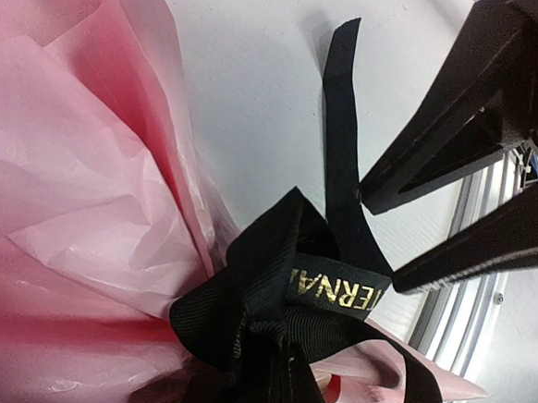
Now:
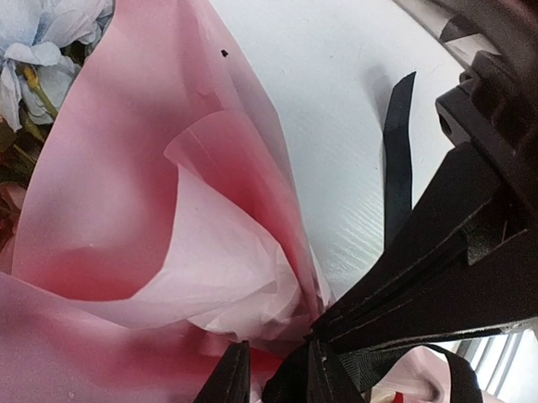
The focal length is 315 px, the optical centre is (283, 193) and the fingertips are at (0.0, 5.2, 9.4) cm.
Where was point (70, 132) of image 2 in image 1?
out of view
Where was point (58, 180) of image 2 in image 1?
out of view
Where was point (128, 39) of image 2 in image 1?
out of view
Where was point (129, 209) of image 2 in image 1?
out of view
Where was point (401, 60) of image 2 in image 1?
[346, 8]
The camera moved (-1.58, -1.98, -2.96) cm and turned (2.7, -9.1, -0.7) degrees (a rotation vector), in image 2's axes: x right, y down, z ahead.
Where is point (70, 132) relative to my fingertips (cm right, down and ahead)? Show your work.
Match in image 1: out of view, so can't triangulate
Depth ≈ 8.3 cm
Right of the camera ≈ -6.7 cm
Down from the camera ≈ -1.9 cm
Offset = (right, down, depth) − fingertips = (-6.7, -1.9, 8.3) − (0.0, 5.2, 9.4) = (-6.7, -7.1, -1.1) cm
If I closed now, would that point be between the fingertips? no
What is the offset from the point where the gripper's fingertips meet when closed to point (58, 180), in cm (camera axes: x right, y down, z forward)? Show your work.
Match in image 1: out of view, so can't triangulate
Depth ≈ 7.4 cm
Right of the camera ≈ -6.4 cm
Down from the camera ≈ -0.4 cm
Offset = (right, down, depth) − fingertips = (-6.4, -0.4, 7.4) − (0.0, 5.2, 9.4) = (-6.4, -5.6, -2.0) cm
If I closed now, would that point be between the fingertips? no
